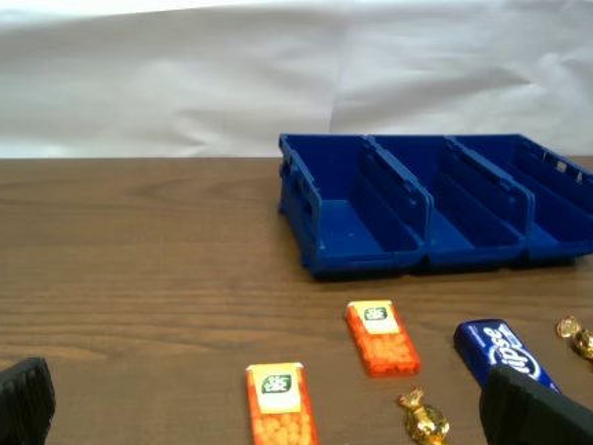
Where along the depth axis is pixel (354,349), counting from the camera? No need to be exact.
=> 0.34 m
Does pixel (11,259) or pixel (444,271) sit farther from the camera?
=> Pixel (444,271)
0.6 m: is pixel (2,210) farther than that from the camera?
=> Nope
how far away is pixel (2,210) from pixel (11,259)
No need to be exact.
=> 0.10 m
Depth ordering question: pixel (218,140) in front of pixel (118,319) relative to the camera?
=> Nope
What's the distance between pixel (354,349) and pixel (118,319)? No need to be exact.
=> 0.18 m
